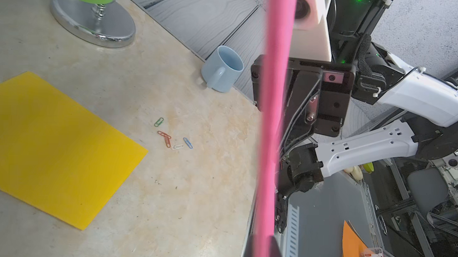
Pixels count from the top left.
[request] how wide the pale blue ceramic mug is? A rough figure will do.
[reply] 0.10 m
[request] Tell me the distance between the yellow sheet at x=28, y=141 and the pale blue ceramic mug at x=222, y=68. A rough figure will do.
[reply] 0.38 m
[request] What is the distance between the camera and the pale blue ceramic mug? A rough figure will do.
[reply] 0.55 m
